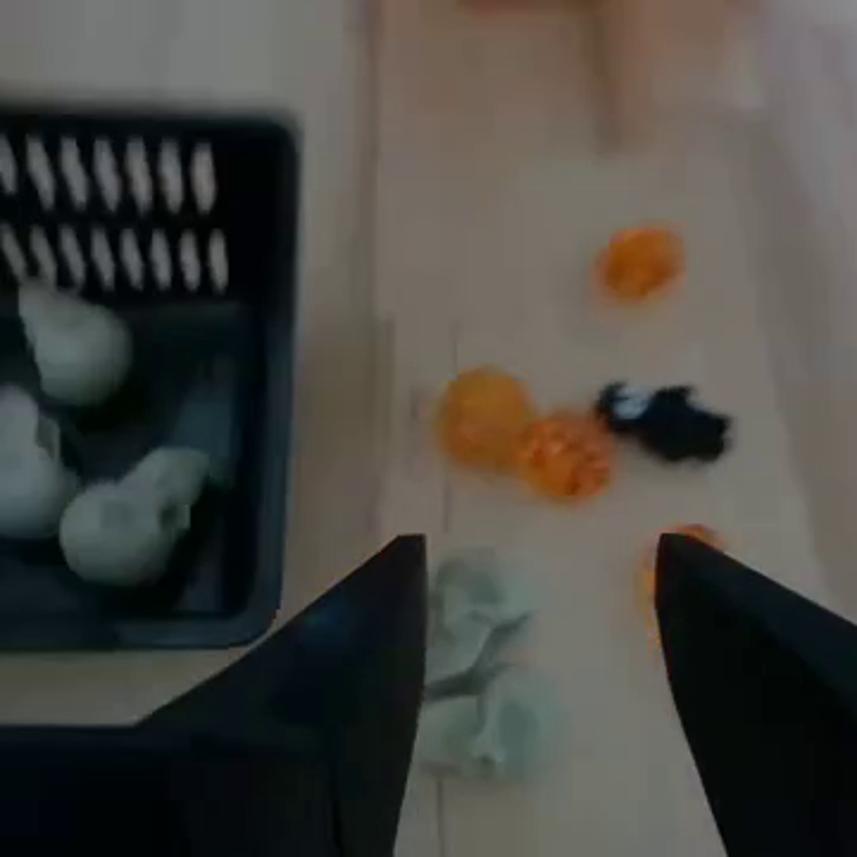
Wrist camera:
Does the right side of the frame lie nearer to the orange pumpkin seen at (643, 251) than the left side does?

yes

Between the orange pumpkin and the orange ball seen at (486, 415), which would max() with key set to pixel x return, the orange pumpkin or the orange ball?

the orange pumpkin

